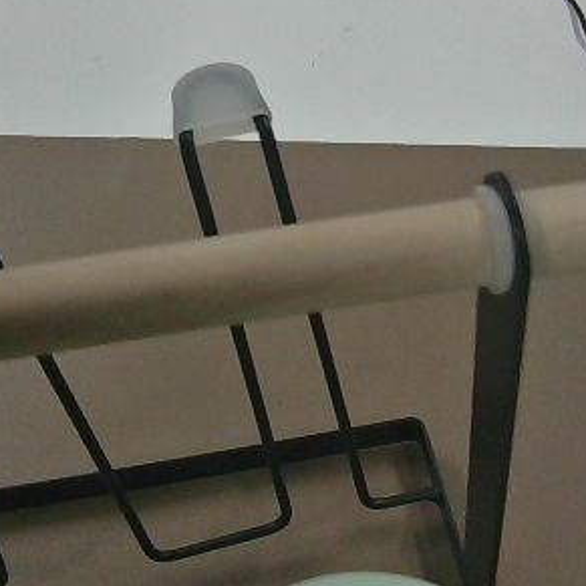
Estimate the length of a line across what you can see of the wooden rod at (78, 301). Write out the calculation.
Actual size ≈ 1.3 cm
Opposite edges: (72, 260), (86, 346)
Size in the image = √((86 − 72)² + (346 − 260)²) = 87 px
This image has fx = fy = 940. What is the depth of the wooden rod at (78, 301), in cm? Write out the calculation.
Distance from the camera = focal length × actual size ÷ size in the image = 940 × 1.3 ÷ 87 = 14.0 cm
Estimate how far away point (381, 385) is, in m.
0.331
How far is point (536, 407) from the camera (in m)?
0.322
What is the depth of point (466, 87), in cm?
59.7
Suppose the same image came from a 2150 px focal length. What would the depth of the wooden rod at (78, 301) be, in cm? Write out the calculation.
Distance from the camera = focal length × actual size ÷ size in the image = 2150 × 1.3 ÷ 87 = 32.1 cm
